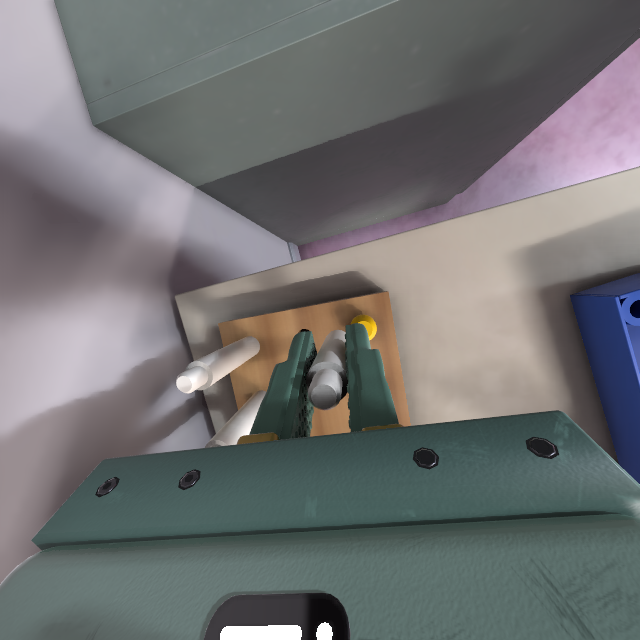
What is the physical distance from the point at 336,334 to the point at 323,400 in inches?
3.01

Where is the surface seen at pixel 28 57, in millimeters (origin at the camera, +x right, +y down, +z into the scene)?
(-211, -190, 199)

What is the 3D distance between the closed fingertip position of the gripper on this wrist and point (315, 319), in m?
0.082

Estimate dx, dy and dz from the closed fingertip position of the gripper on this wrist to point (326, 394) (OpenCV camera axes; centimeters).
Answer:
(-0.4, 1.4, -5.4)

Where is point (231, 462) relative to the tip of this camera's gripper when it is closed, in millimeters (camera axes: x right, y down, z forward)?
(-27, 19, -90)

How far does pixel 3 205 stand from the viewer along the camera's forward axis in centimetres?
16.3

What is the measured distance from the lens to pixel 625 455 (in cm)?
22.4

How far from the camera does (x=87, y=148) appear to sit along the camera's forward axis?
23.1 cm

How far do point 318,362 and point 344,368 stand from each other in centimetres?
1.1

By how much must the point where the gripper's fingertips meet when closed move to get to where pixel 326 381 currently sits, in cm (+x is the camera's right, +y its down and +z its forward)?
(-0.4, 0.9, -5.3)

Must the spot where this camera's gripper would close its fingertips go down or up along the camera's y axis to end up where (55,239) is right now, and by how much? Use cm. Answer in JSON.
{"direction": "up", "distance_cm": 6.8}

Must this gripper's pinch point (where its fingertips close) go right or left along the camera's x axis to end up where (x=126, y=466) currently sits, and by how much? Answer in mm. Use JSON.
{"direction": "left", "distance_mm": 54}

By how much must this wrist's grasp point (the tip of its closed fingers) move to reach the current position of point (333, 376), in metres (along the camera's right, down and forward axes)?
(-0.001, 0.008, -0.048)

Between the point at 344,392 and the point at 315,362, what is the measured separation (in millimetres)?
17

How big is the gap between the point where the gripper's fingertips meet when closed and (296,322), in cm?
8.8

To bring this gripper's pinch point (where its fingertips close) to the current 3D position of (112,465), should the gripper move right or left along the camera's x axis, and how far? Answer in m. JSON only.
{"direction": "left", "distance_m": 0.059}

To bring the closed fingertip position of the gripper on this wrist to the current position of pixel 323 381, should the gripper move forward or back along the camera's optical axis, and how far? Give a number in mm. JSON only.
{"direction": "back", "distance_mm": 53}

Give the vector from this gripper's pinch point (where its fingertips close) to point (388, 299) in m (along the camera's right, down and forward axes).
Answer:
(0.049, -0.030, 0.070)

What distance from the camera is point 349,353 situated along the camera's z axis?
120 millimetres

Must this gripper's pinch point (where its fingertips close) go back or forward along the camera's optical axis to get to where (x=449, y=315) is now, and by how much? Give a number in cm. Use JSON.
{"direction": "forward", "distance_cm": 8.6}
